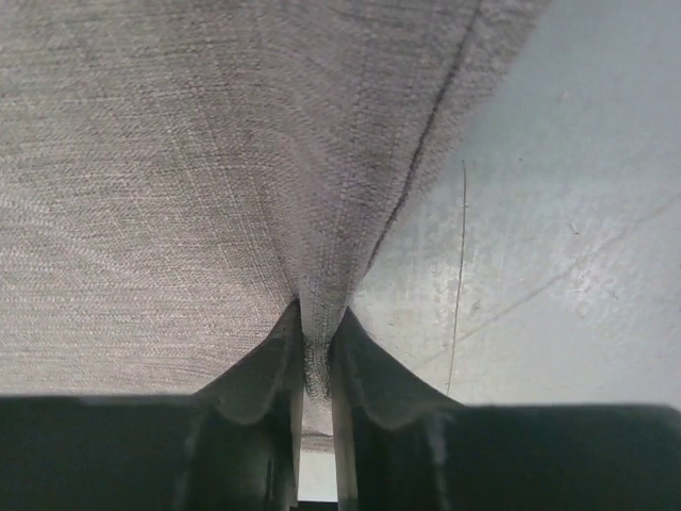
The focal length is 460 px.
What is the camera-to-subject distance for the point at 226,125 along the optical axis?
0.330 feet

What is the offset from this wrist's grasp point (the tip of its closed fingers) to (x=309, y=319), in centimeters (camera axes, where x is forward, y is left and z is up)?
(0.0, 0.3, -0.4)

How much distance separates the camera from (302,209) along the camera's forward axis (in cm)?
11.6

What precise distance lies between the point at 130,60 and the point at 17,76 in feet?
0.085

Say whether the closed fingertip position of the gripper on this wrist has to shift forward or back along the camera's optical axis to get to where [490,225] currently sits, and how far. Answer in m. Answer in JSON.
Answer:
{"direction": "back", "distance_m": 0.028}

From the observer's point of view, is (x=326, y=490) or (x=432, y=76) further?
(x=326, y=490)

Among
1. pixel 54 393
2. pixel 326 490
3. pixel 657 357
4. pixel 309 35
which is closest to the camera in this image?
pixel 309 35

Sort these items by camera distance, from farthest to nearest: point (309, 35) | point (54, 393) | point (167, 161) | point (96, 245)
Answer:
1. point (54, 393)
2. point (96, 245)
3. point (167, 161)
4. point (309, 35)

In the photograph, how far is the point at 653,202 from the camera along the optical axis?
0.114 m

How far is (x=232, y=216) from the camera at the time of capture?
0.397 ft

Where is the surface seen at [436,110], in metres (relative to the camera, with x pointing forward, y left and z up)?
(0.096, -0.020, 0.030)

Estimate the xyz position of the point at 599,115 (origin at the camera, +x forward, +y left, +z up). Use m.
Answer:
(0.097, -0.054, 0.029)

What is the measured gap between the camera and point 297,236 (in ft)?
0.407

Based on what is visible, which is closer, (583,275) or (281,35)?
(281,35)

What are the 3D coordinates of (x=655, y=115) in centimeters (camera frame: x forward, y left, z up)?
(9.7, -6.5, 2.9)

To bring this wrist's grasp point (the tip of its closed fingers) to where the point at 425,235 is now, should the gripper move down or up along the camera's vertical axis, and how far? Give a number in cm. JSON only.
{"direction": "up", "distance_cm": 2.2}

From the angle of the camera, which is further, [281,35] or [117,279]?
[117,279]

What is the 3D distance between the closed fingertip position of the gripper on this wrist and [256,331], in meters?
0.027

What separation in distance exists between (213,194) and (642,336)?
146mm

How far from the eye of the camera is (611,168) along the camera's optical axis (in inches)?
4.21

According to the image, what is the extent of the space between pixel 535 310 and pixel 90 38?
0.458 feet

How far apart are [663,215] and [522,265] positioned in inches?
1.39

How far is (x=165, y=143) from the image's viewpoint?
0.104 metres

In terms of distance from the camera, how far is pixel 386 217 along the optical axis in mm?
119

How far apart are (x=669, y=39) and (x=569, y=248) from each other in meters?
0.056

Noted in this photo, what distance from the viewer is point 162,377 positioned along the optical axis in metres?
0.190

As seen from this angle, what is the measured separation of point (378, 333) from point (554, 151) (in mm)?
84
